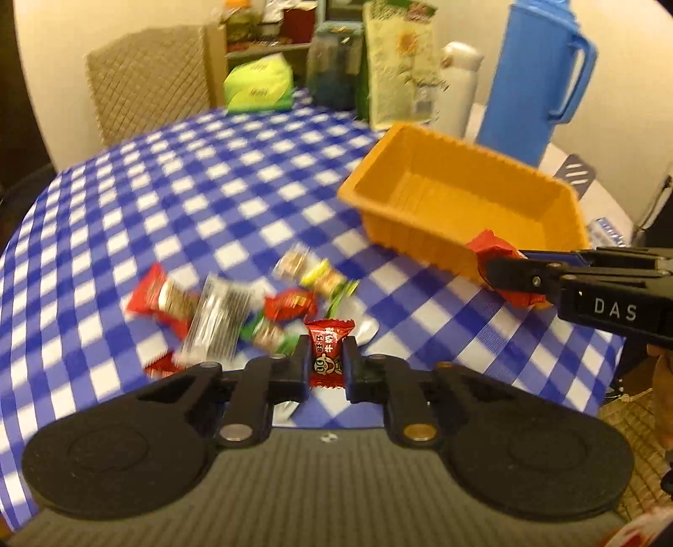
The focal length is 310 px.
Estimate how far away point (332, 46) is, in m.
0.48
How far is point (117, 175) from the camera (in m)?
0.41
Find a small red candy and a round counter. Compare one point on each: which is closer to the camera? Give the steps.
Small red candy: at (330, 351), depth ~ 13.9 cm
Round counter: at (219, 177), depth ~ 40.5 cm
Depths: 13.9 < 40.5
Closer: small red candy
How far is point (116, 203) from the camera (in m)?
0.36
